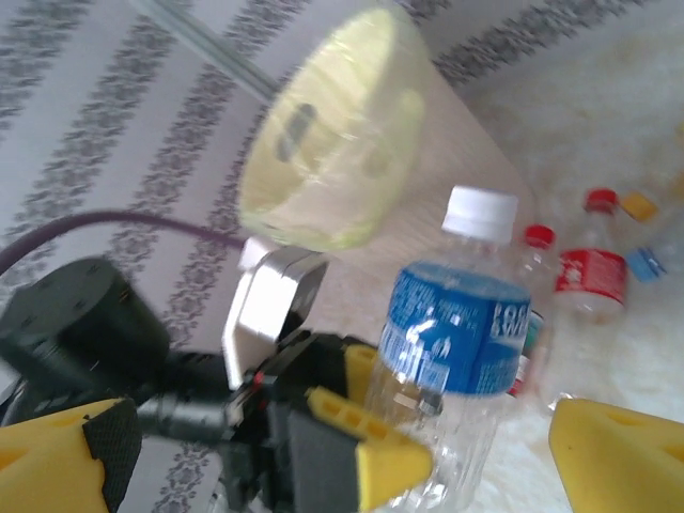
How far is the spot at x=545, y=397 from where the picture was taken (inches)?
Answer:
17.0 in
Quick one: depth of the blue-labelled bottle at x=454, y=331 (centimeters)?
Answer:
17.7 cm
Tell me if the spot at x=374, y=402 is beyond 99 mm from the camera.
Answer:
yes
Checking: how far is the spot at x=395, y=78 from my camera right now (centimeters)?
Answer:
35.6 cm
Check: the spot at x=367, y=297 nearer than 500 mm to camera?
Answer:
no
